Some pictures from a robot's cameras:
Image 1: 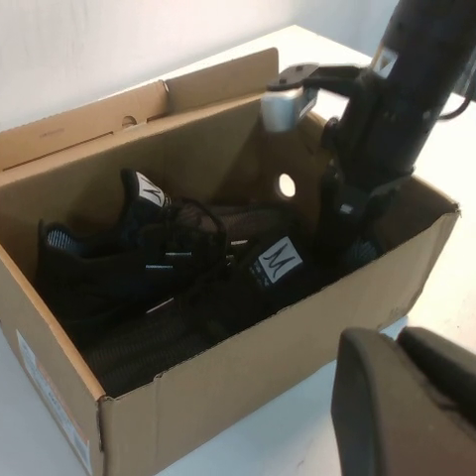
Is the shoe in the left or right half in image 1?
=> Left
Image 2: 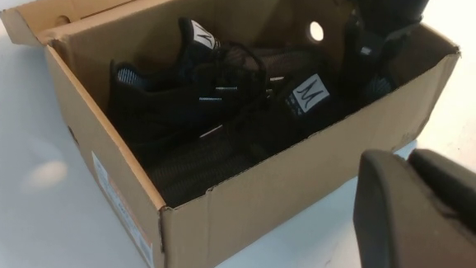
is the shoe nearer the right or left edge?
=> Left
